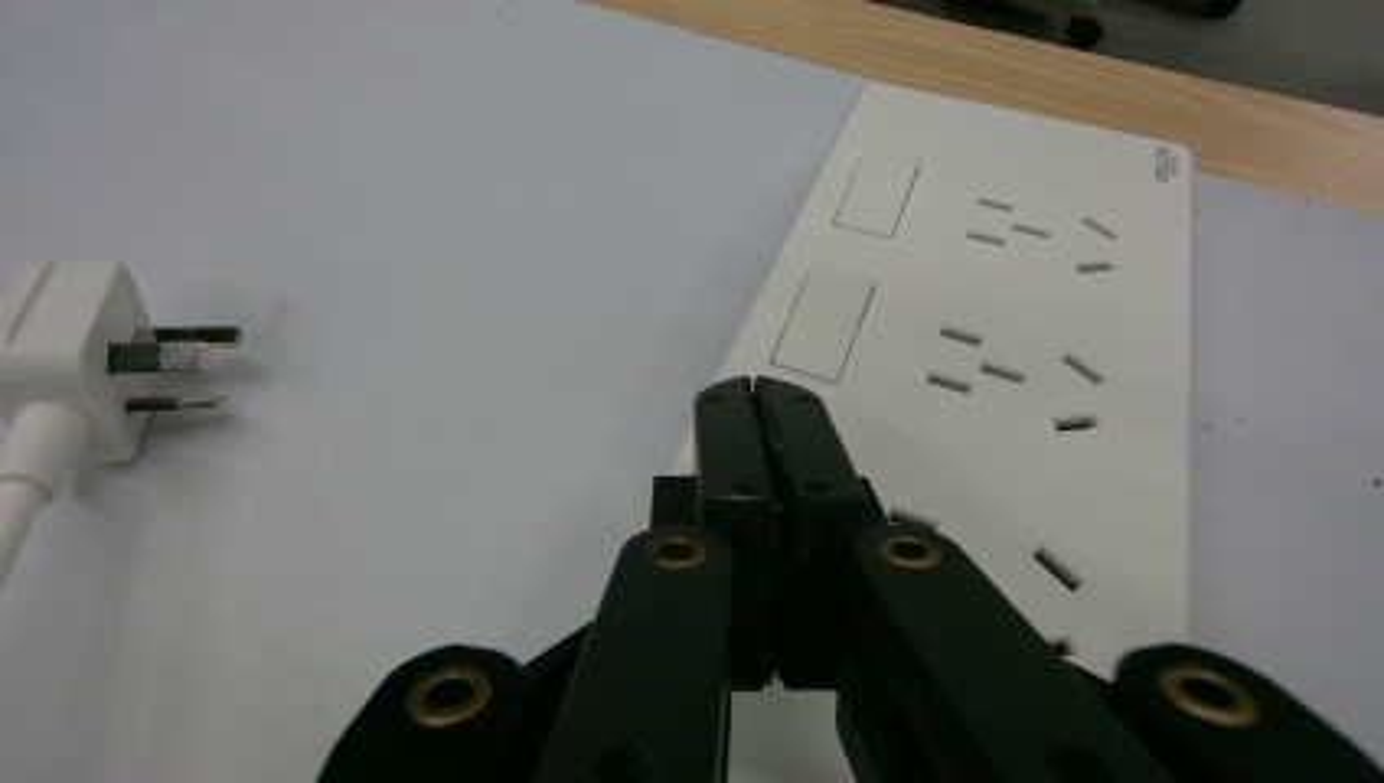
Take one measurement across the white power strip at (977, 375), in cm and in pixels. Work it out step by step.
Physical size ≈ 8.4 cm
Edge pixels: (745, 329), (1186, 417)
Size in pixels = sqrt((1186 - 745)^2 + (417 - 329)^2) = 450 px
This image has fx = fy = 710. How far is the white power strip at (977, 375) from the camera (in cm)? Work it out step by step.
Depth = focal length * physical size / size in pixels = 710 * 8.4 / 450 = 13.3 cm
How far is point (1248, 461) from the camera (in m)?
0.15
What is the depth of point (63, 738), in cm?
12.4
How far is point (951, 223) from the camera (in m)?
0.16
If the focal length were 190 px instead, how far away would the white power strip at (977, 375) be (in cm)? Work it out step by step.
Depth = focal length * physical size / size in pixels = 190 * 8.4 / 450 = 3.5 cm
